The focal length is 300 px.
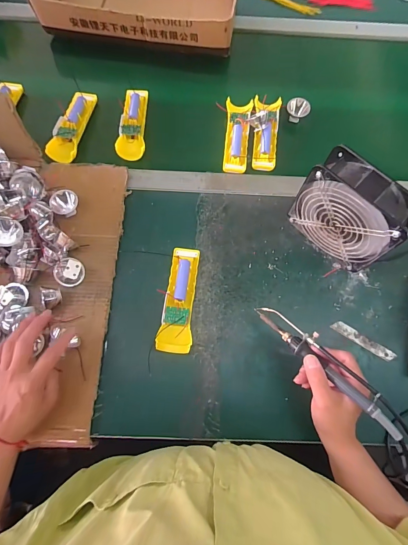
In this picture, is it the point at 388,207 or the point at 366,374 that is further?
the point at 366,374

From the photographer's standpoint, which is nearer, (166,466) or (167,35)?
(166,466)

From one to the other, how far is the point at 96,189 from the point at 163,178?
120mm

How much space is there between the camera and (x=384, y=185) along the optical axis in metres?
0.382

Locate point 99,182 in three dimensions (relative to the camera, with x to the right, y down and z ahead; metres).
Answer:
(-0.183, -0.158, 0.526)

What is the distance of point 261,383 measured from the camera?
0.444 metres

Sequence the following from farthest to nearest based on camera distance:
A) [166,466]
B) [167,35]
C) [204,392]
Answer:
[167,35] > [204,392] > [166,466]

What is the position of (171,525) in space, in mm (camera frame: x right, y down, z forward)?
(-27, 206, 245)

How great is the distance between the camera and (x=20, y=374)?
14.02 inches

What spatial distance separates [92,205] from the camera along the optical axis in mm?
514

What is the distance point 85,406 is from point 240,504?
0.254 metres

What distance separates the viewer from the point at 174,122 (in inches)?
25.23

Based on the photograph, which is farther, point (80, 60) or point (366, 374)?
point (80, 60)

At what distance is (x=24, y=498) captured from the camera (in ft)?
1.419

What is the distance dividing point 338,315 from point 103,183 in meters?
0.454

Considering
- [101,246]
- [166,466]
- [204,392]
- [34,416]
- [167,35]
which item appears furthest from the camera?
[167,35]

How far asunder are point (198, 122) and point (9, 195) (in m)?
0.400

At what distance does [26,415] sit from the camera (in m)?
0.353

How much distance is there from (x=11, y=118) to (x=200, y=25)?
405 mm

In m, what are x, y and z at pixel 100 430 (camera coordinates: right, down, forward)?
(-0.146, 0.223, 0.424)

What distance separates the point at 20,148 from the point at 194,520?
570mm

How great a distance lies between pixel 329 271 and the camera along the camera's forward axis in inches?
19.72

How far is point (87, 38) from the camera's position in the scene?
28.10 inches
